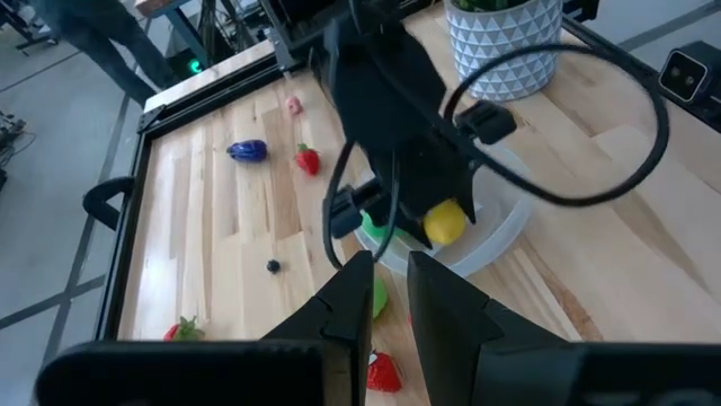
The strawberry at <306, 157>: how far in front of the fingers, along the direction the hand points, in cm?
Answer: Around 40.0 cm
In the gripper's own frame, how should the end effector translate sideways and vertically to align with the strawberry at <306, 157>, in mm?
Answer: Left by 89 mm; down by 53 mm
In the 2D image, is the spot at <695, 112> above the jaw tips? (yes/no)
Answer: Yes
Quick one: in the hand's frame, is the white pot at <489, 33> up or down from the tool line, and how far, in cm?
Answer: Up by 9.9 cm
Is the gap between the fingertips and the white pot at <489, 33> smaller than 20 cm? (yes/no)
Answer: No
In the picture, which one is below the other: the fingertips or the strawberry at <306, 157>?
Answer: The fingertips
